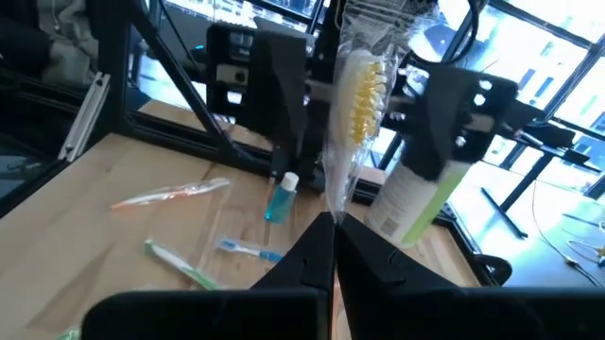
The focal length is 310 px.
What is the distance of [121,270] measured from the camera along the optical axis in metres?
0.350

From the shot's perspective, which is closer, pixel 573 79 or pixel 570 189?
pixel 573 79

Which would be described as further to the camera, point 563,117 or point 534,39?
point 563,117

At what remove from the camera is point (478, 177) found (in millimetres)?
3459

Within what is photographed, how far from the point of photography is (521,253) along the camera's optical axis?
2.437 m

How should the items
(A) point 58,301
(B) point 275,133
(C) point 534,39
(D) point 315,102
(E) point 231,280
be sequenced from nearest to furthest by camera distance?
(B) point 275,133 < (D) point 315,102 < (A) point 58,301 < (E) point 231,280 < (C) point 534,39

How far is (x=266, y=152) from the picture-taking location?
655 mm

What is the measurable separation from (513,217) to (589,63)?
1.848 m

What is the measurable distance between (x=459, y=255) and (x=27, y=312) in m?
0.664

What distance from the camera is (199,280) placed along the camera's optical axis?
36.8 centimetres

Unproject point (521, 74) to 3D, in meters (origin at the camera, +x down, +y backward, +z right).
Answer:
(-1.029, -3.272, 2.293)

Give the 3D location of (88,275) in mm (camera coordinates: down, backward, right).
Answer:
(116, -332, -241)

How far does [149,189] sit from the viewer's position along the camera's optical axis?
470 mm

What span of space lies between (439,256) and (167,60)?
1.980ft

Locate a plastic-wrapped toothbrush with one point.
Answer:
(354,104)

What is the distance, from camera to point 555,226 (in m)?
3.141

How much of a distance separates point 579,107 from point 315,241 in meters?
4.628

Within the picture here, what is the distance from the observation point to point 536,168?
111.08 inches
